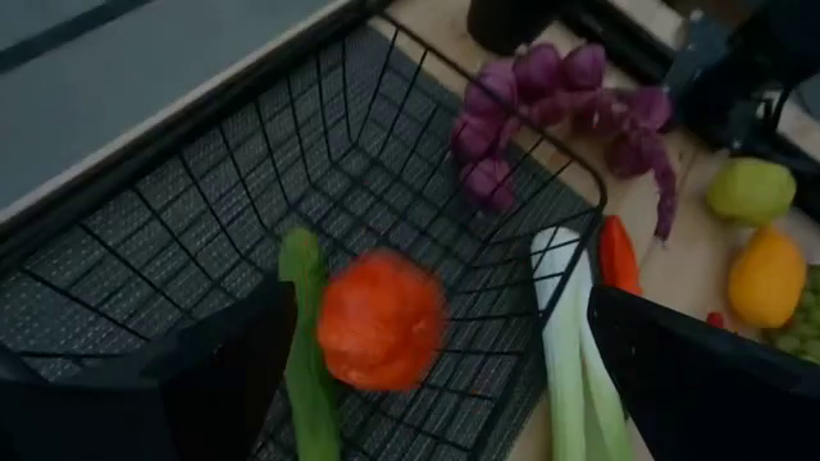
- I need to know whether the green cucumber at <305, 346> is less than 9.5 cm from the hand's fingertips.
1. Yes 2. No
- 2
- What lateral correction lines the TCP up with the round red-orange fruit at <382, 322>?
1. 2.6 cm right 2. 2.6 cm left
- 2
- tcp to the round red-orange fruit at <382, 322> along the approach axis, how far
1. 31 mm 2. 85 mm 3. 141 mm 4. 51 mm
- 2
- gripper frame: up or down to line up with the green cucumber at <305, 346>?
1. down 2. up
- 1
